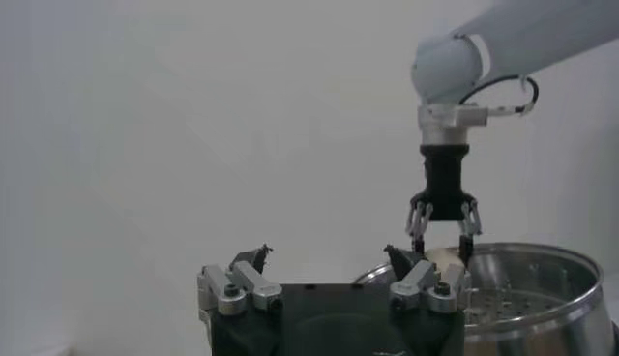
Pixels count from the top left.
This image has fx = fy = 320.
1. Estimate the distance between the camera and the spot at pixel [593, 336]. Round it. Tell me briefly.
Depth: 28 cm.
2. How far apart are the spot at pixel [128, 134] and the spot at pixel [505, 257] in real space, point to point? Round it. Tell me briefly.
Roughly 75 cm.
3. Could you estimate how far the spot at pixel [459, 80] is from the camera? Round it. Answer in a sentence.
It's 38 cm away.
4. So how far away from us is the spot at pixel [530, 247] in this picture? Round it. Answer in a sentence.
It's about 45 cm away.
